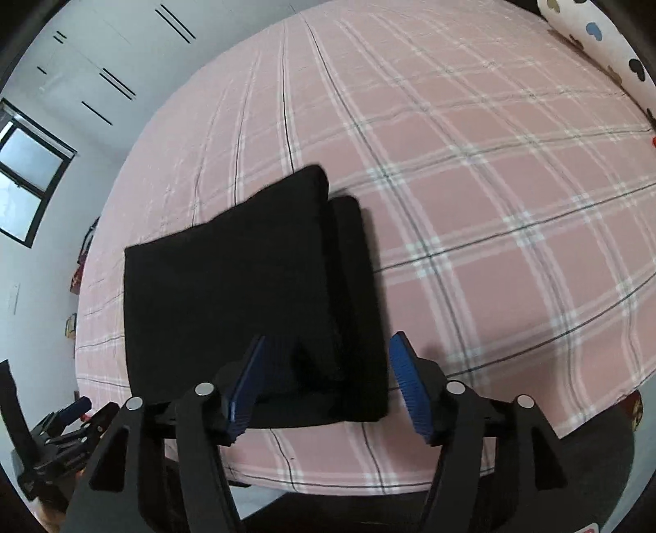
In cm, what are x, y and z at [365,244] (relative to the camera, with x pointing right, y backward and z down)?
(2.5, -19.0, -2.4)

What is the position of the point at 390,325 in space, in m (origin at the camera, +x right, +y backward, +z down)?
(0.040, -0.170, 0.033)

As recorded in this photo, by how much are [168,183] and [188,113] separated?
1.078 ft

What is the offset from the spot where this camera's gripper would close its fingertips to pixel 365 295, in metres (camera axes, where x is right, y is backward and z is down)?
(0.023, -0.050, -0.023)

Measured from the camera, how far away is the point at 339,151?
0.790 feet

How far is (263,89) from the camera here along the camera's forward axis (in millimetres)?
376

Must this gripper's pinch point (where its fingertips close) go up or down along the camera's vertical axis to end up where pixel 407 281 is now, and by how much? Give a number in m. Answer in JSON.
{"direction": "up", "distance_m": 0.033}

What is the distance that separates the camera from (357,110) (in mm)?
257

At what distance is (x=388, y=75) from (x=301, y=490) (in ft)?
1.548

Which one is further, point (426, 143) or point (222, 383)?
point (426, 143)

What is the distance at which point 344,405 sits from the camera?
6.14 inches

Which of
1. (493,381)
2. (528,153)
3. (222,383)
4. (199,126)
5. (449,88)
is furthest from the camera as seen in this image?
(199,126)

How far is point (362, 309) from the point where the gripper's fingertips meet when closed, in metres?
0.053

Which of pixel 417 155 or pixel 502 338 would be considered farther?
pixel 417 155

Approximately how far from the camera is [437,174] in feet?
0.628

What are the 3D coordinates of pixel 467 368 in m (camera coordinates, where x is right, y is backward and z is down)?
(0.087, -0.141, 0.059)

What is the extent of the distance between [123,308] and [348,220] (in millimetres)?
407

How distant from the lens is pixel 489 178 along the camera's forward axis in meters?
0.172

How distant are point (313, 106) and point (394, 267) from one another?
10.18 inches

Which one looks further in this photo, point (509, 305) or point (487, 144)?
point (487, 144)

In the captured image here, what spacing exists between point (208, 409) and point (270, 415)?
114 mm

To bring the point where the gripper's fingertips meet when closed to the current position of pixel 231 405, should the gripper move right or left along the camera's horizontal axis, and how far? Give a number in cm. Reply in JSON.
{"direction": "left", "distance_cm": 3.5}

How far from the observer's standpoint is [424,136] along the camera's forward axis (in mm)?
209

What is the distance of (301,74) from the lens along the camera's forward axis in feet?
1.136

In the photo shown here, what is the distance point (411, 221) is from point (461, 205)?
0.143ft

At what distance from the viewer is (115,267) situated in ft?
1.299

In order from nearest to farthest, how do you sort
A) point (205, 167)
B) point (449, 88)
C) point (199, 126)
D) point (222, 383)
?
1. point (222, 383)
2. point (449, 88)
3. point (205, 167)
4. point (199, 126)
